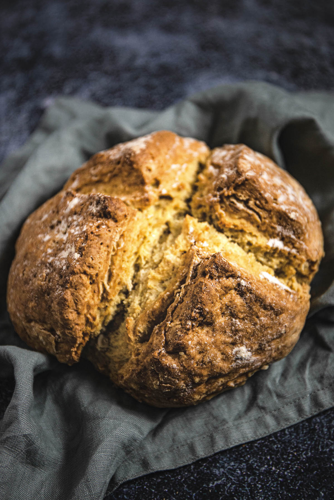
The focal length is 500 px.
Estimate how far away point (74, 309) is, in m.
0.293
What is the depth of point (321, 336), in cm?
33.9
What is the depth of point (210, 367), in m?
0.288
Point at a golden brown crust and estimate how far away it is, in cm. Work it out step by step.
Pixel: (167, 268)
Endpoints: (7, 293), (320, 243)
Size in pixels = √((320 - 7)² + (293 - 243)²) = 317 px
Real size ≈ 19.5 cm
Distance from the camera = focal length × real size / size in pixels = 500 × 19.5 / 317 = 30.8 cm
